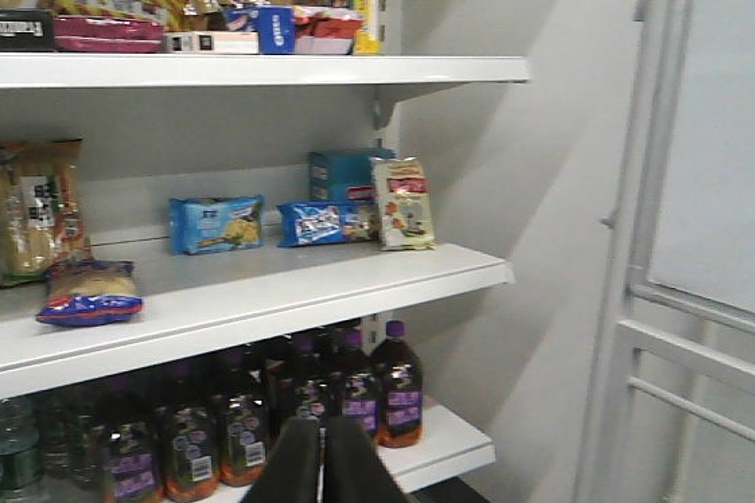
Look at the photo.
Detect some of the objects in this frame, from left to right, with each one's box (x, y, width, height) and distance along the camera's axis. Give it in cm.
- blue snack bag: [36, 260, 107, 67], 78.3 cm
- dark juice bottle: [155, 359, 64, 143], 91.2 cm
- blue snack bag: [170, 195, 94, 59], 105.4 cm
- dark juice bottle: [207, 347, 64, 140], 94.8 cm
- dark juice bottle: [277, 332, 55, 94], 99.7 cm
- blue snack bag: [279, 202, 99, 45], 112.3 cm
- blue box: [308, 148, 86, 54], 117.6 cm
- dark juice bottle: [330, 328, 51, 113], 102.4 cm
- dark juice bottle: [370, 320, 53, 128], 105.2 cm

